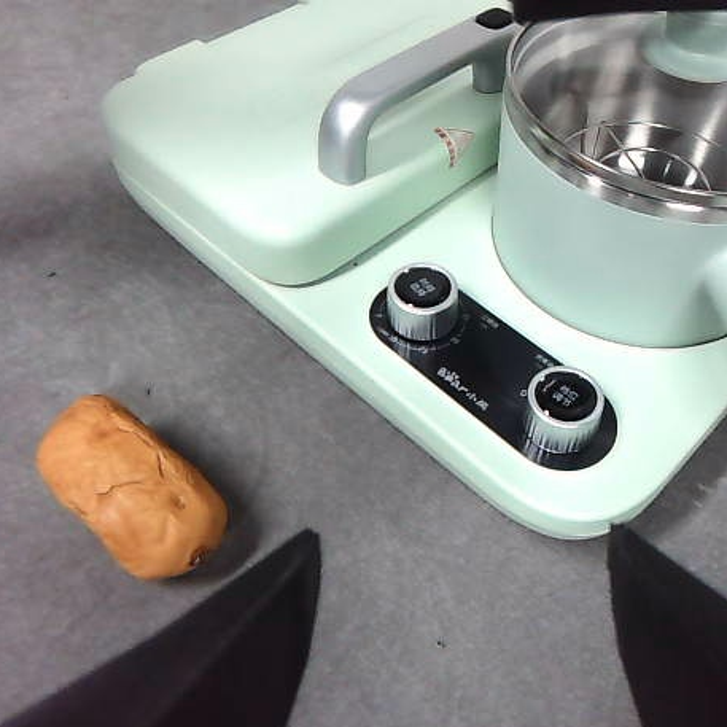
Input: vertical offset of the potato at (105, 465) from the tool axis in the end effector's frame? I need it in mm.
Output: down by 69 mm
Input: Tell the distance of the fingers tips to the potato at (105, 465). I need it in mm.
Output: 230 mm
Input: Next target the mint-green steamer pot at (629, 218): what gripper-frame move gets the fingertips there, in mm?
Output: right by 66 mm; up by 28 mm; forward by 189 mm
